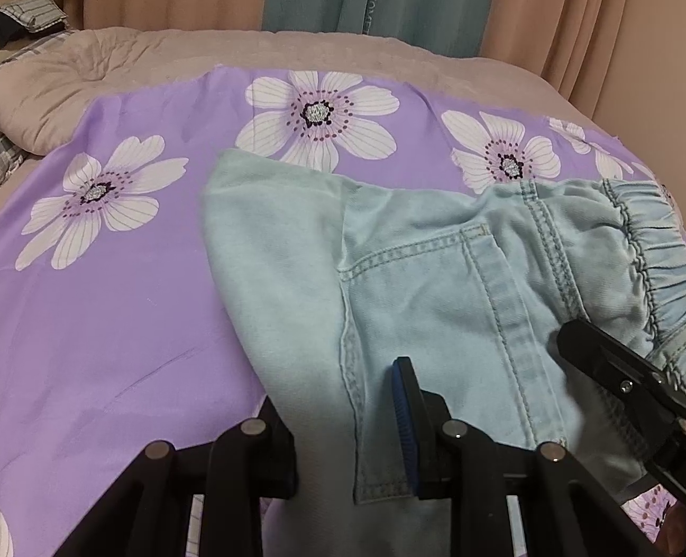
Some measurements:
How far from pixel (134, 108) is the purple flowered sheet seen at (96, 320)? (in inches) 14.2 inches
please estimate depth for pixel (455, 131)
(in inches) 15.6 inches
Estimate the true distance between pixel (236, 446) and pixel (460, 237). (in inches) 4.6 inches
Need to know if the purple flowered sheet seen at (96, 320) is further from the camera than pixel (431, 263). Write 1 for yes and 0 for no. 1
